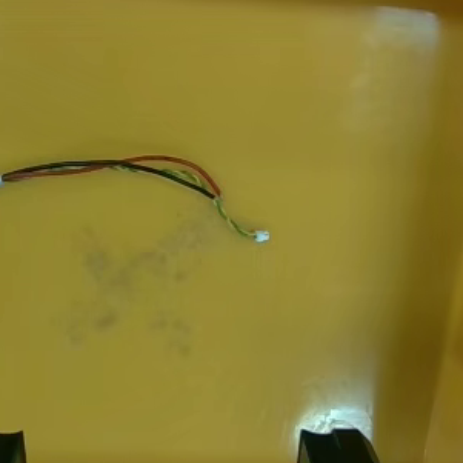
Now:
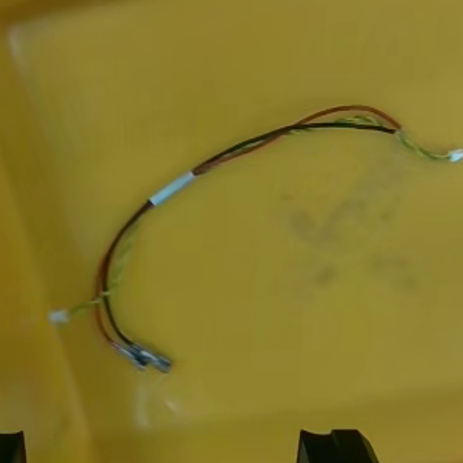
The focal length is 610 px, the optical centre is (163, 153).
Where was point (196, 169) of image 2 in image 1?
[6, 176]
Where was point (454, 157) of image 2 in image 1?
[260, 238]
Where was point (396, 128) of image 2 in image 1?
[216, 194]
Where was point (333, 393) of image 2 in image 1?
[77, 442]
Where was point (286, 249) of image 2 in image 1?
[75, 285]
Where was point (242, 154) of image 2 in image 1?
[59, 174]
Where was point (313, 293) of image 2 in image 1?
[87, 335]
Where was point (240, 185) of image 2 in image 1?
[48, 205]
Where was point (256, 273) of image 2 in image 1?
[36, 300]
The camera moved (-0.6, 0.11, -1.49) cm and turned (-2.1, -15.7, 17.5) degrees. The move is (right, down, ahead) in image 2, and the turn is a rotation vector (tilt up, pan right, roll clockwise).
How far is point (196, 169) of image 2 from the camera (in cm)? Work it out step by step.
In image 1: (6, 176)
Lens distortion: small
Without the rotation = (6, 176) rotated by (2.1, 15.7, -17.5) degrees = (184, 173)
Disparity in x = 184 - 196 = -12 px
Pixels from centre = 184 - 163 = 21 px
Depth = (focal length × move right - pixels from centre × move ahead) / disparity = (610 × (-0.6) - 21 × (-1.49)) / (-12) = (-366 - (-31.29)) / (-12) = -334.71 / (-12) = 27.9 cm
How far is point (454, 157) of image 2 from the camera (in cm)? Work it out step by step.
In image 1: (260, 238)
Lens distortion: small
Without the rotation = (260, 238) rotated by (2.1, 15.7, -17.5) degrees = (461, 159)
Disparity in x = 461 - 454 = 7 px, too small to triangulate
Estimated depth ≈ 26.4 cm
